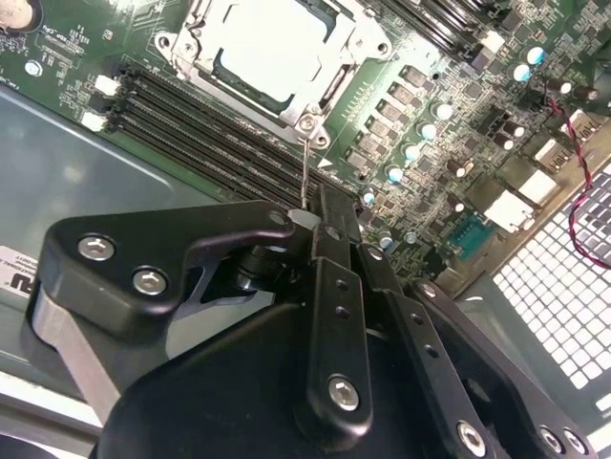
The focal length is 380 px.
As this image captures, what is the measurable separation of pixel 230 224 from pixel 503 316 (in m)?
0.161

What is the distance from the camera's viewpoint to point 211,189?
0.226 m

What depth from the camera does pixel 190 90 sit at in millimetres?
199

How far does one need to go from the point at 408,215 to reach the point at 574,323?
4.09 inches

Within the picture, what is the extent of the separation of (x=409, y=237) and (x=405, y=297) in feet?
0.481

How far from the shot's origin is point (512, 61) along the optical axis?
0.196 m

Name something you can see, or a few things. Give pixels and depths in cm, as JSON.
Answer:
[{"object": "cpu", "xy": [263, 53], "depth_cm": 18.5}]

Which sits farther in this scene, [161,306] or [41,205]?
[41,205]

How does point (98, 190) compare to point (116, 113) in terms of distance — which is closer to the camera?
point (116, 113)

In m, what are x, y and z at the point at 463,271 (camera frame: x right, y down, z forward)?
(0.099, 0.027, 0.233)

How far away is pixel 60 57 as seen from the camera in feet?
0.631

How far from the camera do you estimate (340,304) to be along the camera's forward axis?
0.085 metres

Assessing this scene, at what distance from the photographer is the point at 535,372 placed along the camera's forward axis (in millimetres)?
164

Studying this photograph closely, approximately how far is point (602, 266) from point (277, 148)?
0.541 feet

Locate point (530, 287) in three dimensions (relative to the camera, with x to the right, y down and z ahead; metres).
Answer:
(0.114, 0.030, 0.188)

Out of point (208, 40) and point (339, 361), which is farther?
point (208, 40)

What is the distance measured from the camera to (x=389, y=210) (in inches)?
9.25

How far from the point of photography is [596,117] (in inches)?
7.81
